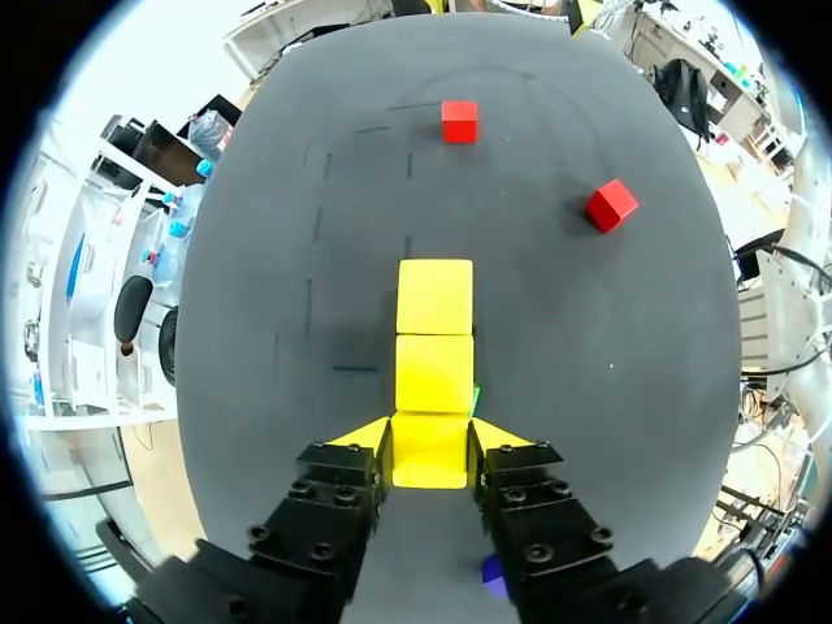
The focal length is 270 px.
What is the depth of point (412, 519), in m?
0.178
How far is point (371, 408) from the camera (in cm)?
19.5
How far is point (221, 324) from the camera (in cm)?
22.2
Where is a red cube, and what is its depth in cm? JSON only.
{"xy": [460, 117], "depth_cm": 18.8}
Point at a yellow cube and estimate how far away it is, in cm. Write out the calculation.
Position in the image: (434, 286)
Endpoints: (398, 297), (472, 297)
Size in the image = 472 − 398 = 74 px
Physical size ≈ 3.0 cm
Depth = focal length × physical size / size in the image = 270 × 3.0 / 74 = 10.9 cm
